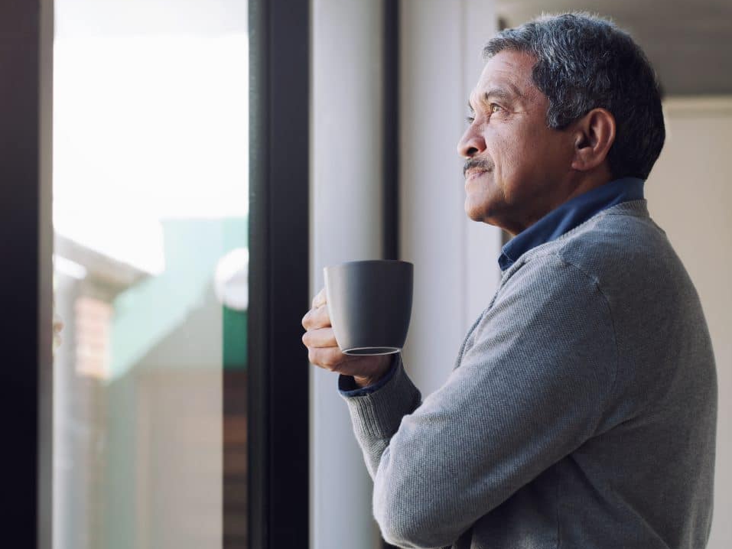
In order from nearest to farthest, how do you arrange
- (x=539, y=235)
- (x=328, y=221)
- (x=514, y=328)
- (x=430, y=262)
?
1. (x=514, y=328)
2. (x=539, y=235)
3. (x=328, y=221)
4. (x=430, y=262)

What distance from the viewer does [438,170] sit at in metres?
2.32

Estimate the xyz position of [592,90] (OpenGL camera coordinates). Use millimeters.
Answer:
(233, 189, -1064)

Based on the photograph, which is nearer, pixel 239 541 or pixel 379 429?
pixel 379 429

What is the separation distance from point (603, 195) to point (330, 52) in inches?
38.7

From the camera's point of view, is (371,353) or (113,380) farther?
(113,380)

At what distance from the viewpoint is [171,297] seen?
139 cm

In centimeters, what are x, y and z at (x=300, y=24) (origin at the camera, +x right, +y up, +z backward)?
(-11, 41, -169)

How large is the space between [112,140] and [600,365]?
2.09 feet

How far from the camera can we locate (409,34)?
2375 mm

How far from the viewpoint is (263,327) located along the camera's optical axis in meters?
1.62

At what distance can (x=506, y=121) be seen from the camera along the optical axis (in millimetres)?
1100

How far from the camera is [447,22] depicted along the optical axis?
7.72ft

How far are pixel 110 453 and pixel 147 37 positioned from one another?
0.51 m

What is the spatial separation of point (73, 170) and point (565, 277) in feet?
1.76

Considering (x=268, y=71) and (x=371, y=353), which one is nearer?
(x=371, y=353)

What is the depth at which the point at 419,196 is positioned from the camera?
7.65 ft

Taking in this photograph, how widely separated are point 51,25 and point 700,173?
150 inches

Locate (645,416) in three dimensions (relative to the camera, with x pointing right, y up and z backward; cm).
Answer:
(25, -12, -91)

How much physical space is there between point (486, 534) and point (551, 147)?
41cm

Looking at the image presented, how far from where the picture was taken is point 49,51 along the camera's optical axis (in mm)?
923

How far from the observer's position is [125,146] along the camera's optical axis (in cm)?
124

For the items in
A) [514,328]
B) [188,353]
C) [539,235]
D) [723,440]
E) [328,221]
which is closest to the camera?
[514,328]
